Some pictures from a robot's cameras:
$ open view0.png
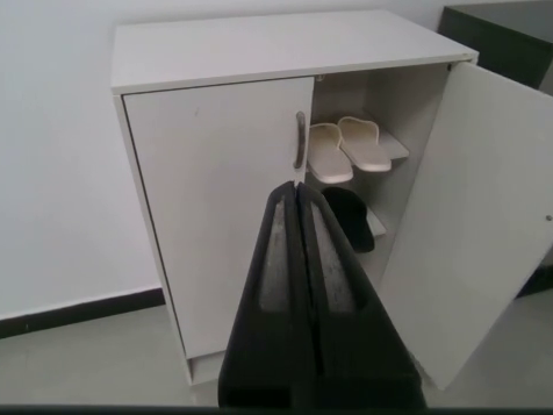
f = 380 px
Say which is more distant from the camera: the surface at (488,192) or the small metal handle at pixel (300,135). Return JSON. {"result": "surface at (488,192)"}
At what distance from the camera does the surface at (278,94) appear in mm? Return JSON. {"result_mm": 477}
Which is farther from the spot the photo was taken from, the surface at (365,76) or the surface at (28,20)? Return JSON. {"result": "surface at (365,76)"}
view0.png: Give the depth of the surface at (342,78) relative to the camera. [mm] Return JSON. {"result_mm": 798}
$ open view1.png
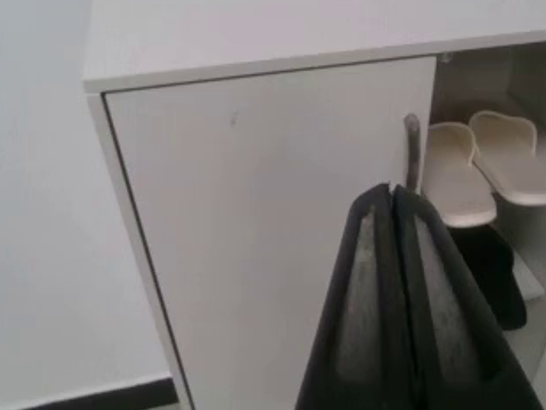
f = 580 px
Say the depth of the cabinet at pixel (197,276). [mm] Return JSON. {"result_mm": 492}
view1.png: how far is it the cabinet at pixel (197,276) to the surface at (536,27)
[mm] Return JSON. {"result_mm": 333}
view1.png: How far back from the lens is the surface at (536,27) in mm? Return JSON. {"result_mm": 418}
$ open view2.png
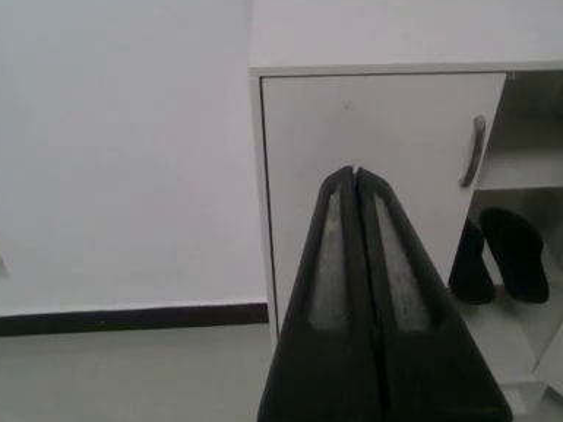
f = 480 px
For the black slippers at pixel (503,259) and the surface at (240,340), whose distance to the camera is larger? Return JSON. {"result": "surface at (240,340)"}
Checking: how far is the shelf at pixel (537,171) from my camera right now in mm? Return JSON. {"result_mm": 630}
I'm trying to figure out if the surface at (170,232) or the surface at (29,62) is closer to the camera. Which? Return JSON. {"result": "surface at (29,62)"}
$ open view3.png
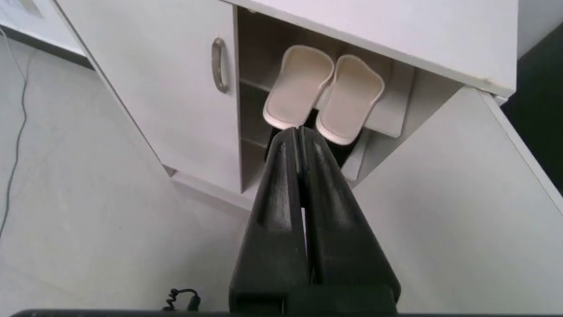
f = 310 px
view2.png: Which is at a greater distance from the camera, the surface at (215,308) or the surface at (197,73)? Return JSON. {"result": "surface at (215,308)"}
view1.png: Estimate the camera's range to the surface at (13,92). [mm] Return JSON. {"result_mm": 663}
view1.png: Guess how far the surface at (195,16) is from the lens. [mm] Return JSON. {"result_mm": 456}
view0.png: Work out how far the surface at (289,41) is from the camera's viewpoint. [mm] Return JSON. {"result_mm": 543}
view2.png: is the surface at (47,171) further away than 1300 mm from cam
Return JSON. {"result": false}
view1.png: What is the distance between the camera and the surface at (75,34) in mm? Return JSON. {"result_mm": 632}
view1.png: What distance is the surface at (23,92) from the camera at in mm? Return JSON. {"result_mm": 664}
